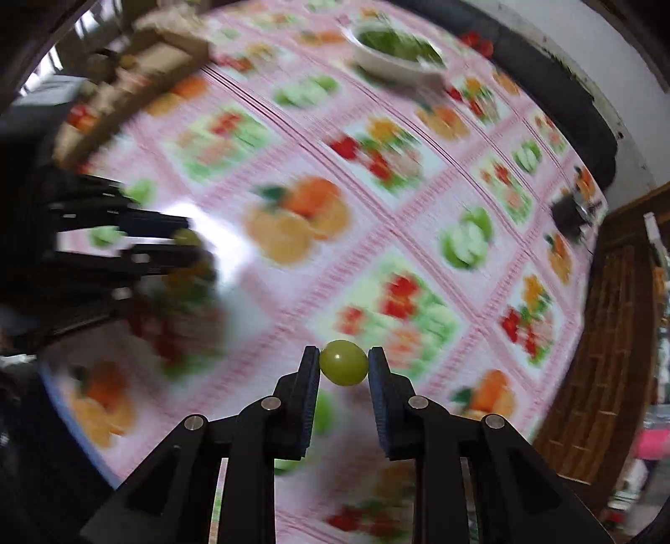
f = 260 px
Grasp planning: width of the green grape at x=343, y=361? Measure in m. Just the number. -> 0.024
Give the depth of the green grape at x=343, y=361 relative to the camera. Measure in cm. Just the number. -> 11.6
